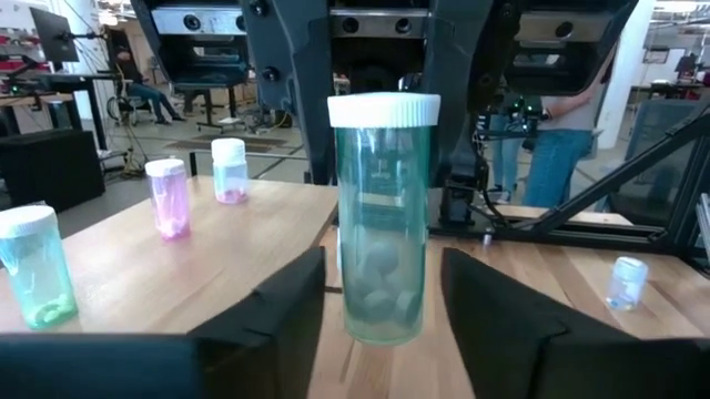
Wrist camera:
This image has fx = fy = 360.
Q1. which of pixel (x=356, y=169) and pixel (x=91, y=270) does the camera see from farther away
A1. pixel (x=91, y=270)

Q2. Check which of pixel (x=78, y=213) and pixel (x=438, y=234) is farther from the camera.
A2. That would be pixel (x=78, y=213).

Q3. How much distance separates the camera from pixel (x=284, y=140)? (Unit: cm)
A3. It's about 501.8 centimetres away.

Q4. Checking: how far is pixel (x=631, y=169) from my camera right now? (Unit: cm)
A4. 55.7 centimetres, roughly.

Q5. Tell me how far into the scene pixel (x=98, y=42) sits, measured from the camera. (Unit: cm)
A5. 371.6 centimetres or so.

